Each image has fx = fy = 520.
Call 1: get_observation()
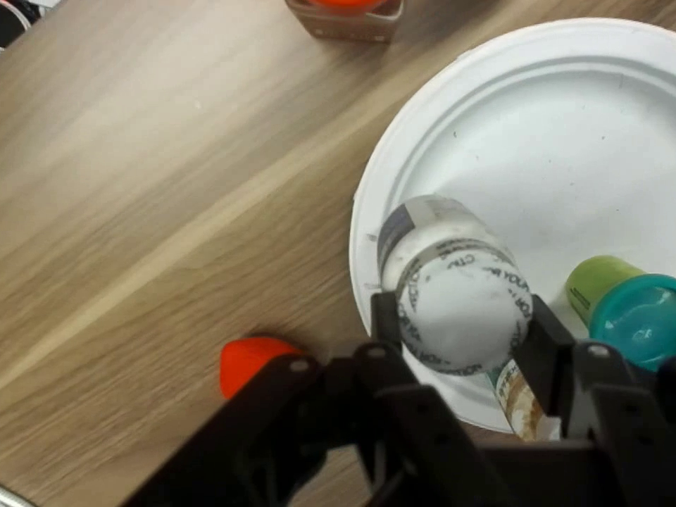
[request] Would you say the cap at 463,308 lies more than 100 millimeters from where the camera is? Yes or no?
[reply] yes
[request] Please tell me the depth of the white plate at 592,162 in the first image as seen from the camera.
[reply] 259 millimeters
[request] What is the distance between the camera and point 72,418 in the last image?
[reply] 319 millimeters
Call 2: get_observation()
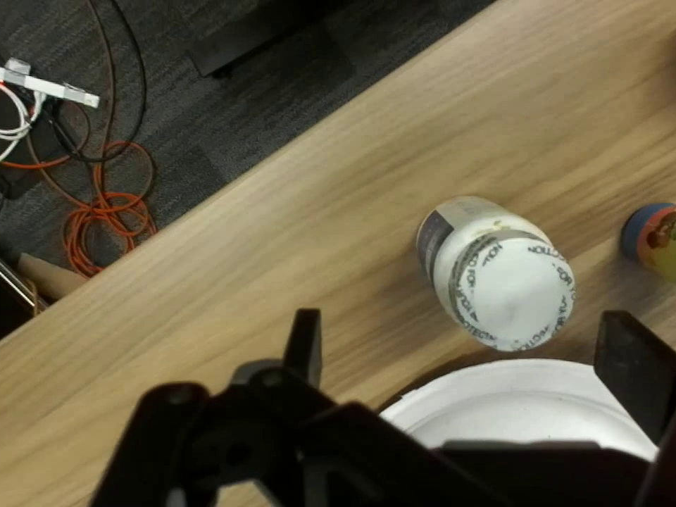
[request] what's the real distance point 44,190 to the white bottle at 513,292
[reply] 1443 millimeters
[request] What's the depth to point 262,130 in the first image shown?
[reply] 265 millimeters
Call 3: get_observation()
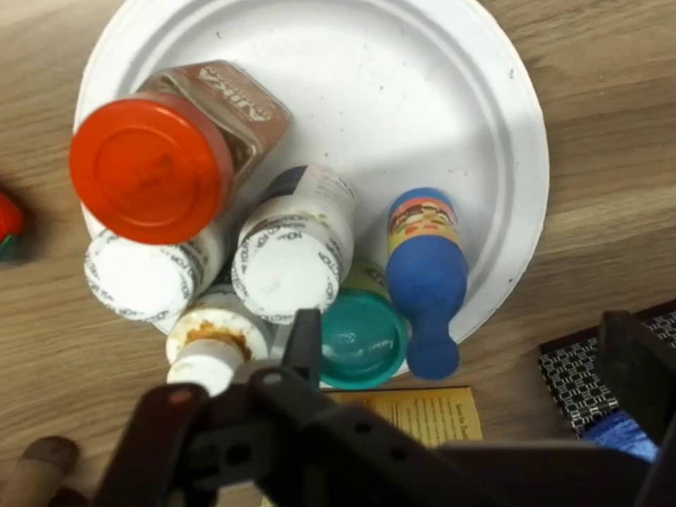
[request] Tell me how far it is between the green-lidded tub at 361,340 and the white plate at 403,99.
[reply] 112 millimeters
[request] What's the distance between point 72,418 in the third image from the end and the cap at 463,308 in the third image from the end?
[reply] 273 millimeters
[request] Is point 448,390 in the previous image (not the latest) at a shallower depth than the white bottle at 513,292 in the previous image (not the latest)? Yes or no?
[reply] no
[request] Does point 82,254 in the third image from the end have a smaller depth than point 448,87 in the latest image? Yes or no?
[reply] no
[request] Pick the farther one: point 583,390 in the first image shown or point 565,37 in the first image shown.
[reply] point 565,37 in the first image shown
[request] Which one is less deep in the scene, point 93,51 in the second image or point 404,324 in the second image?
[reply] point 404,324 in the second image
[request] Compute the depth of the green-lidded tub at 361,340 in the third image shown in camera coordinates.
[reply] 230 millimeters
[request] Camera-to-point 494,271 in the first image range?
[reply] 146 millimeters
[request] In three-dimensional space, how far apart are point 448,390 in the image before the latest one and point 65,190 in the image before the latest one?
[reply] 1355 millimeters
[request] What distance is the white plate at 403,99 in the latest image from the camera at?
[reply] 238 millimeters
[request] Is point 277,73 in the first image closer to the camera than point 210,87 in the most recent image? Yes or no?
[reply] no
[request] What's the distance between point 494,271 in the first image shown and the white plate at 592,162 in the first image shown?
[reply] 152 millimeters
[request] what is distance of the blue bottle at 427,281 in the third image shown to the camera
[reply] 185 millimeters
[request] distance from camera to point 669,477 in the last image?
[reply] 75 millimeters
